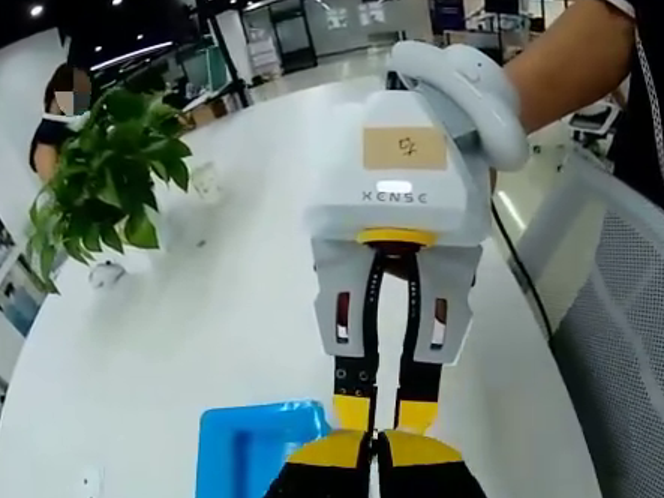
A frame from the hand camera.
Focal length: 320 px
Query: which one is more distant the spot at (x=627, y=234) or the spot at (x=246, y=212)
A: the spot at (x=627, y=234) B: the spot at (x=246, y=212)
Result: B
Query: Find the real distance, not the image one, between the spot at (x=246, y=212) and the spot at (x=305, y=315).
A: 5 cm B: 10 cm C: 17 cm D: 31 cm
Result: D
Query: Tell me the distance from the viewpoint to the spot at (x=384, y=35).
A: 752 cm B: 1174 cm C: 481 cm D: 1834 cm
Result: C
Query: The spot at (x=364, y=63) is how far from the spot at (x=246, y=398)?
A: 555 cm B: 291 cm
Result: A
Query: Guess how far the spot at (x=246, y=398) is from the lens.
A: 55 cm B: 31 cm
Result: B
